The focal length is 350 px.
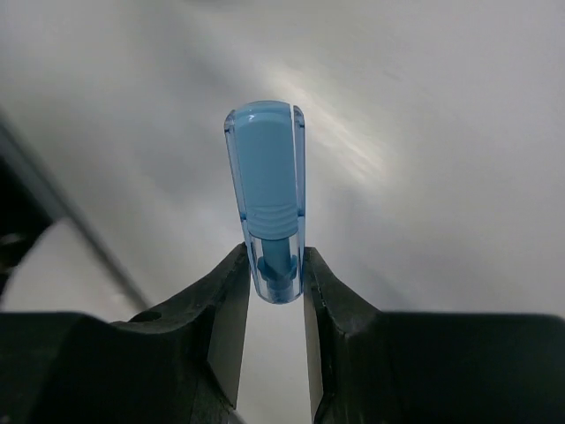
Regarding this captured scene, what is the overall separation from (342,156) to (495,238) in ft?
0.38

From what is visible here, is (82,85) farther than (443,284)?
Yes

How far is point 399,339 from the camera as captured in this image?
0.105 ft

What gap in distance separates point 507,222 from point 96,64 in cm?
36.0

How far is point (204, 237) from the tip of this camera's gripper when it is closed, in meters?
0.15

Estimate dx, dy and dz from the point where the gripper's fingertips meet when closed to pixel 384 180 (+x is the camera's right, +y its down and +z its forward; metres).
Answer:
(0.073, -0.040, 0.097)

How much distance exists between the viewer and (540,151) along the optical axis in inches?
8.64

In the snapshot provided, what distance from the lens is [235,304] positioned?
0.340ft

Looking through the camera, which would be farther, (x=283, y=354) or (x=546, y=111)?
(x=283, y=354)

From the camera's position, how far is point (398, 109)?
243 millimetres

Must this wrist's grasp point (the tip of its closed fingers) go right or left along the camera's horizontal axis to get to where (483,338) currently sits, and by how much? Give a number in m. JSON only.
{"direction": "right", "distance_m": 0.024}

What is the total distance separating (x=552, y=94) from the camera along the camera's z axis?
0.712 ft

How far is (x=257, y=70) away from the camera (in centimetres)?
27.0

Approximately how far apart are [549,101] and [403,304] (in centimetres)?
16.3

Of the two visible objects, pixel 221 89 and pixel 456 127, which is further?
pixel 221 89

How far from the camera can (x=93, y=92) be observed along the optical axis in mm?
315

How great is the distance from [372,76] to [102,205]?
0.847 ft

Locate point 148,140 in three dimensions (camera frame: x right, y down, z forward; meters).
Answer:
(-0.123, -0.060, 0.300)

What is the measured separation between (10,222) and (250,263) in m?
0.33

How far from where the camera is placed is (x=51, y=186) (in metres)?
0.33

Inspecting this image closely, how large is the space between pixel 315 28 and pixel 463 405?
27.4 cm

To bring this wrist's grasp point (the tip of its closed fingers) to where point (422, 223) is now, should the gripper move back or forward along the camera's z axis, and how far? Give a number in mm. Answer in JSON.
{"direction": "forward", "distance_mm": 91}

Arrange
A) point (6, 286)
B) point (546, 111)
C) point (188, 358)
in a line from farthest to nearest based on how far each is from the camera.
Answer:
1. point (6, 286)
2. point (546, 111)
3. point (188, 358)

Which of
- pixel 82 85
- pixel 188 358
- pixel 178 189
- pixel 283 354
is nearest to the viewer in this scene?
pixel 188 358

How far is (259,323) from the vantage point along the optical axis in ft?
0.91

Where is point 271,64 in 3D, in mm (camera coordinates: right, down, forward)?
(-15, -113, 267)

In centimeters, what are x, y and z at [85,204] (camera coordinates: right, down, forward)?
(-19.2, -0.5, 32.2)
